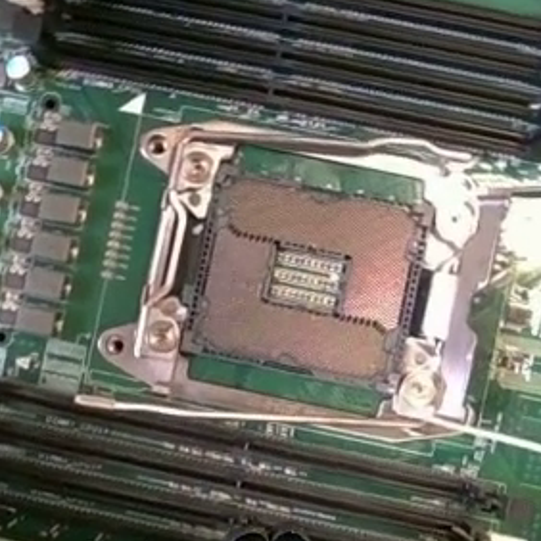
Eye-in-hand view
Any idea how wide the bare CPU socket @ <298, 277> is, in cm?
I'd estimate 5.9 cm.
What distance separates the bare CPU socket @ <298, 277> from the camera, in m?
Roughly 0.203 m from the viewpoint.
